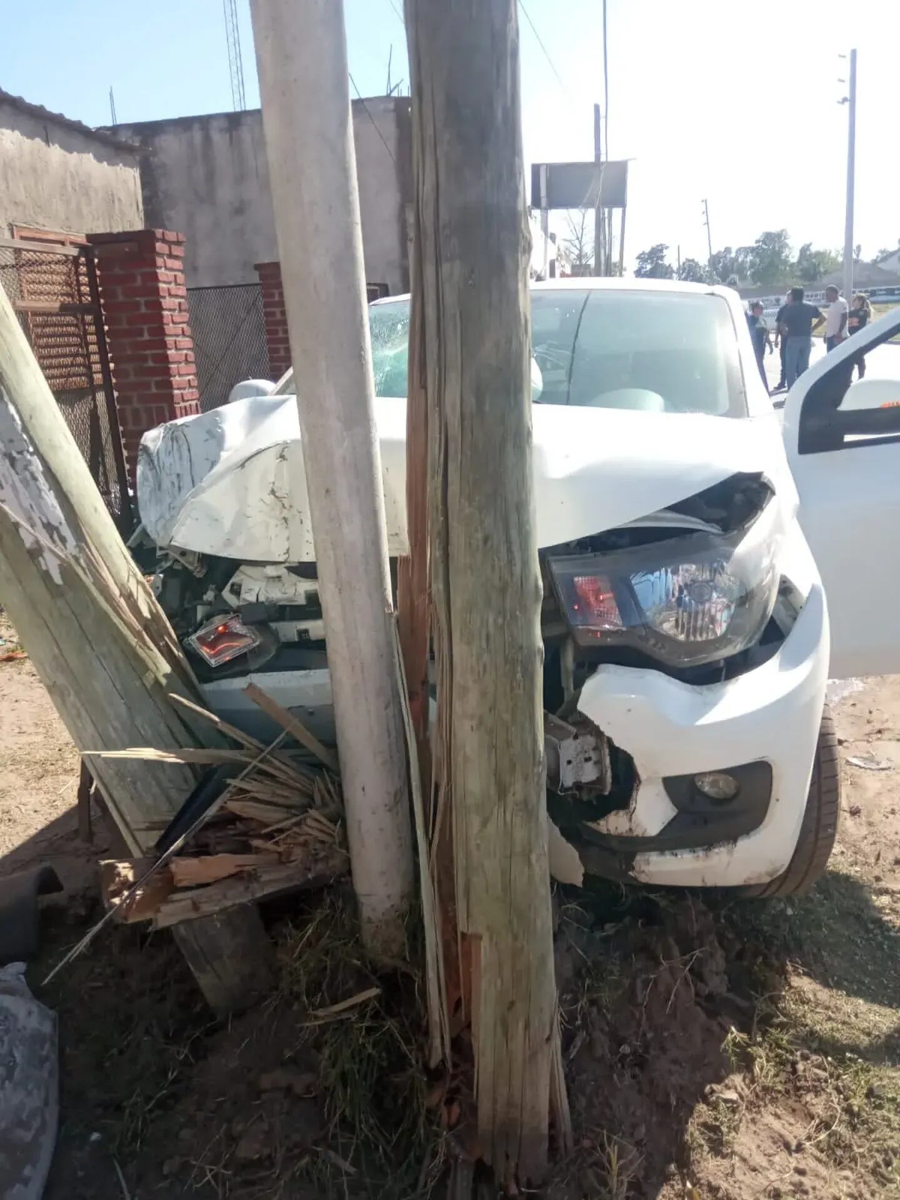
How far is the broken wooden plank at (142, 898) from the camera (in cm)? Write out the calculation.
Endpoints: (100, 888), (173, 888)
Real size: about 15.9 cm
Size in the image = 173 - 100 = 73 px
Focal length: about 920 px
Depth = focal length * real size / size in the image = 920 * 15.9 / 73 = 200.4 cm
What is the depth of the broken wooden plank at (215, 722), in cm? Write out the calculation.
Endpoints: (168, 694), (259, 750)
Real size: about 25.8 cm
Size in the image = sqrt((259 - 168)^2 + (750 - 694)^2) = 107 px
Depth = focal length * real size / size in the image = 920 * 25.8 / 107 = 221.8 cm
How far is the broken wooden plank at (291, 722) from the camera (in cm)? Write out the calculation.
Endpoints: (246, 687), (338, 766)
Real size: about 29.2 cm
Size in the image = sqrt((338 - 246)^2 + (766 - 687)^2) = 121 px
Depth = focal length * real size / size in the image = 920 * 29.2 / 121 = 222.0 cm
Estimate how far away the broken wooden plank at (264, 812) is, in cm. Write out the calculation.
Endpoints: (224, 804), (300, 817)
Real size: about 18.5 cm
Size in the image = sqrt((300 - 224)^2 + (817 - 804)^2) = 77 px
Depth = focal length * real size / size in the image = 920 * 18.5 / 77 = 221.0 cm
